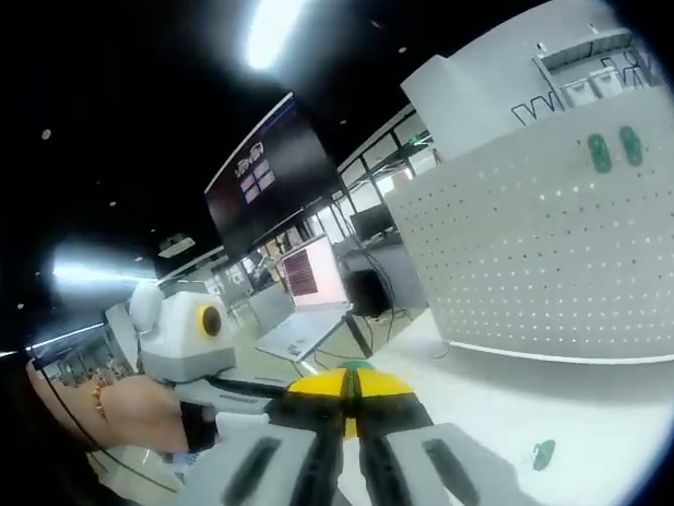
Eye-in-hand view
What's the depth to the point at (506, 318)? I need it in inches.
Approximately 12.1 in.

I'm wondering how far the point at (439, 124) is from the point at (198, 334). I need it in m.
roughly 3.029 m

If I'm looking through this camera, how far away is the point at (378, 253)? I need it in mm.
Around 2753 mm.

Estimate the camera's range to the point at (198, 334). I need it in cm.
13.3 cm.

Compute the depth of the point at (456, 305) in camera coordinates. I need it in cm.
Around 40.4 cm.

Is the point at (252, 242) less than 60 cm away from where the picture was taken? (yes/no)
no

